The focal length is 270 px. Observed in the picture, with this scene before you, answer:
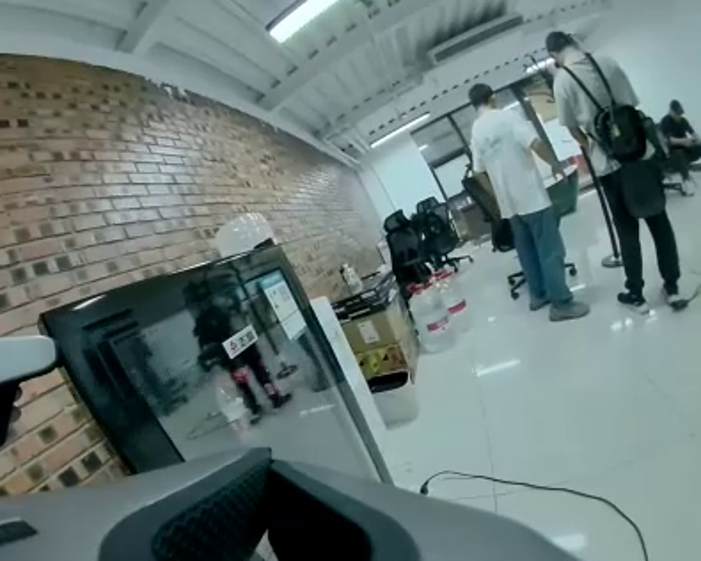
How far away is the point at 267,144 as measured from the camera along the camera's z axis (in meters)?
2.217

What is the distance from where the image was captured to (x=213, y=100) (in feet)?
5.611

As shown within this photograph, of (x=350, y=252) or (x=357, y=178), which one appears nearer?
(x=350, y=252)

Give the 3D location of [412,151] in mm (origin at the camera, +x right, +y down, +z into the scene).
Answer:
(1270, -2474, 5180)

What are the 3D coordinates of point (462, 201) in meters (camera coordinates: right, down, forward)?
(2.194, -1.530, 5.271)

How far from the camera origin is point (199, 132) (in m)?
1.380

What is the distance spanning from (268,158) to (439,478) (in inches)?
94.82

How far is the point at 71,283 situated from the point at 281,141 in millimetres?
2532

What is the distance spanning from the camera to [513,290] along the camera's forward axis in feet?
7.888

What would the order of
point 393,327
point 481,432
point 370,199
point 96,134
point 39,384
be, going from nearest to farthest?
point 39,384 → point 96,134 → point 481,432 → point 393,327 → point 370,199

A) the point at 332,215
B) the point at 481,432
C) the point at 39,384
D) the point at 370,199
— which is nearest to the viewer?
the point at 39,384

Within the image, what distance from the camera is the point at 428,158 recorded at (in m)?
5.337

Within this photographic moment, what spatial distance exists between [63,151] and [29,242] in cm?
42.0

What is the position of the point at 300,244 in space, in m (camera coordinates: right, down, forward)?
(-0.361, -0.277, 1.983)

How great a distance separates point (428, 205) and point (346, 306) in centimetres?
288.0

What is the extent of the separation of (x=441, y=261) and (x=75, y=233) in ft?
14.337

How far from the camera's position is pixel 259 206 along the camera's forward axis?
1664 mm

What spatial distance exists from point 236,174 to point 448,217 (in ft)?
10.830

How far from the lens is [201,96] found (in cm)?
157.5

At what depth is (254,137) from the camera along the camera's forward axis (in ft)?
6.757

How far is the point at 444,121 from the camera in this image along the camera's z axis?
5180 mm

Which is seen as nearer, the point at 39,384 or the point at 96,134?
the point at 39,384
